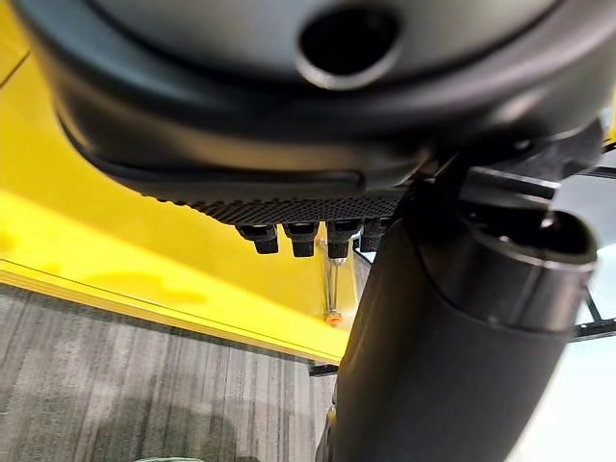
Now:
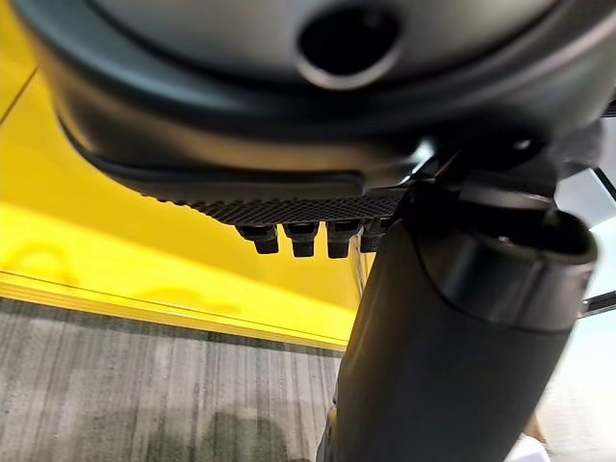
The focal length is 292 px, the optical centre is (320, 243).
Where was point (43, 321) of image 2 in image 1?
[4, 299]
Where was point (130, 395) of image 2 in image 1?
[84, 380]
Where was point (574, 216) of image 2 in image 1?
on the gripper
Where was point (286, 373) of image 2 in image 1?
[245, 373]
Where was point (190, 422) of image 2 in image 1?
[142, 412]
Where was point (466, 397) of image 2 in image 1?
on the gripper
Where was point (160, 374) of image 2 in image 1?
[117, 363]
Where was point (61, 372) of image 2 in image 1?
[16, 351]
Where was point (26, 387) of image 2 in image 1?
out of view
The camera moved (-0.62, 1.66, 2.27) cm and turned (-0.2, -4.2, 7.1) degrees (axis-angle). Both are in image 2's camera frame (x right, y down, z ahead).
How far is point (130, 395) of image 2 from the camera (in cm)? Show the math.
Same point in image 1: (84, 380)
Lens distortion: small
Corrected for the turn = (84, 380) rotated by (0.2, 4.2, -7.1) degrees = (135, 397)
Shift in x = 135 − 130 = 5 px, too small to triangulate
Depth ≈ 43.9 cm
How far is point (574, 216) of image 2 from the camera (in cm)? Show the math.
Same point in image 1: it moves with the camera, so can't triangulate
Depth ≈ 6.1 cm
